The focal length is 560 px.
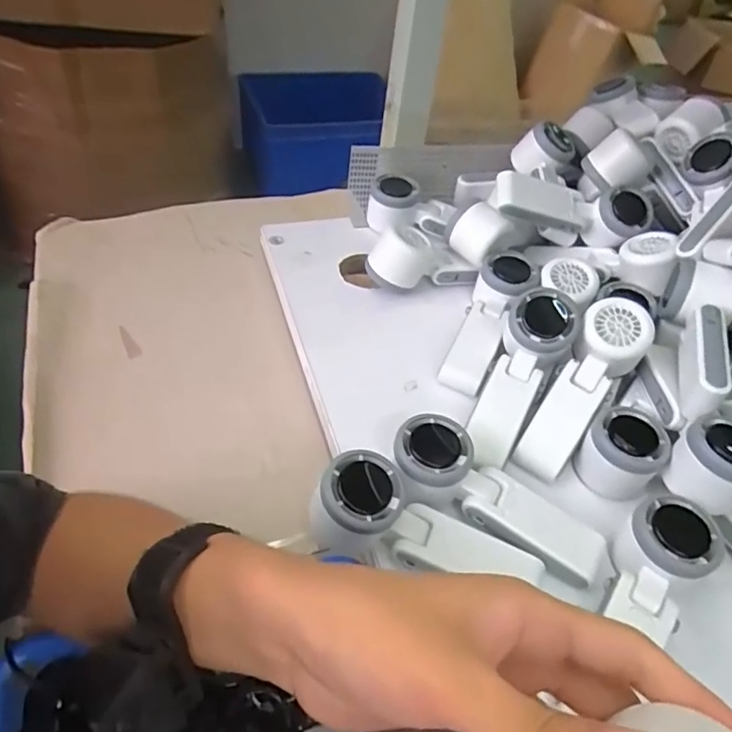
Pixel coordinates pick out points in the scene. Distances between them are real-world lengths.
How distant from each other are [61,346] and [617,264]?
594 millimetres

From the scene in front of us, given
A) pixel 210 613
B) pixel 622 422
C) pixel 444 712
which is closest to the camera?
pixel 444 712

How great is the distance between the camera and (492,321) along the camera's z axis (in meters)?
0.548

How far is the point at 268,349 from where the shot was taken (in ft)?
2.087

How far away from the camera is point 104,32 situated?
134.5cm

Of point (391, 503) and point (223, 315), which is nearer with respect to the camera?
point (391, 503)

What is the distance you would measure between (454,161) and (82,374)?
510 millimetres

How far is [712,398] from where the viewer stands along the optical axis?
0.427 metres

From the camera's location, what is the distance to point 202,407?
2.132 feet

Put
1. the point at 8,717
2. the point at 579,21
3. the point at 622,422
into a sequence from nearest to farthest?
the point at 8,717 < the point at 622,422 < the point at 579,21

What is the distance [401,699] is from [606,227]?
1.854 feet

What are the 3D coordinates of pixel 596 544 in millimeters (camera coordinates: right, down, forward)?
(168, 130, 407)

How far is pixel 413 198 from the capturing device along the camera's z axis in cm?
67.0

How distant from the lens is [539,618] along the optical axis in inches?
7.88

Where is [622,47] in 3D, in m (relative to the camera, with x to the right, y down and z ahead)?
(1.022, -1.268, 2.227)

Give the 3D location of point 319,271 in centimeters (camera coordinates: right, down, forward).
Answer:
(-5.3, -10.8, 64.1)

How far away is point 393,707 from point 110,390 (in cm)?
55.1

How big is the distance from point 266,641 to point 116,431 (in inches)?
19.69

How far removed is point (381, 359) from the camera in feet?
1.790

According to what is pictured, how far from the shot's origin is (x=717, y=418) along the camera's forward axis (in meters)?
0.424

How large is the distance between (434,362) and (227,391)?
0.840 ft

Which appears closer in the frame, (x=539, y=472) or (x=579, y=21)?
(x=539, y=472)

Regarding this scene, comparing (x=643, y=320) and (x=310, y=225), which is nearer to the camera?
(x=643, y=320)
